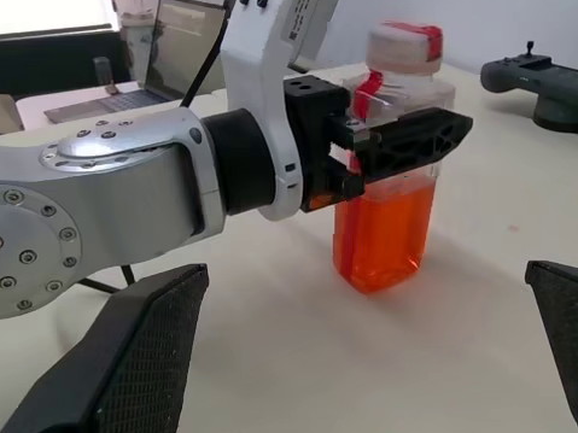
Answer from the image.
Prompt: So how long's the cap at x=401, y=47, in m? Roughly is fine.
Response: 0.04 meters

